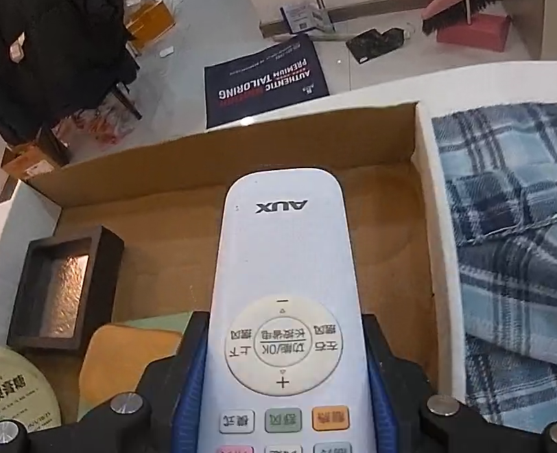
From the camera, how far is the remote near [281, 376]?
9 centimetres
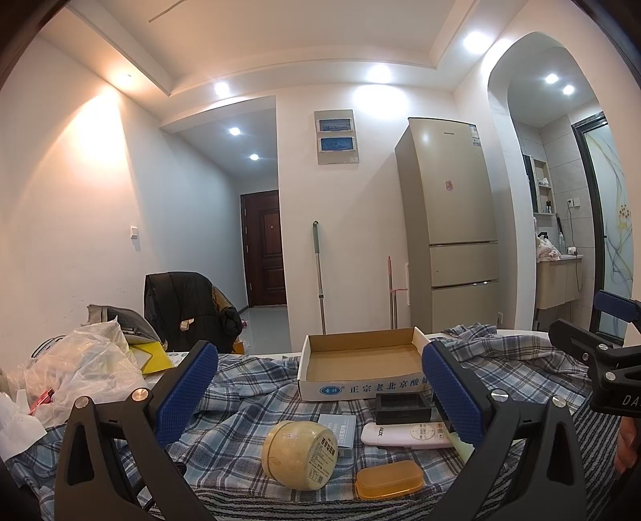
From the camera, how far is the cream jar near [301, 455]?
16 centimetres
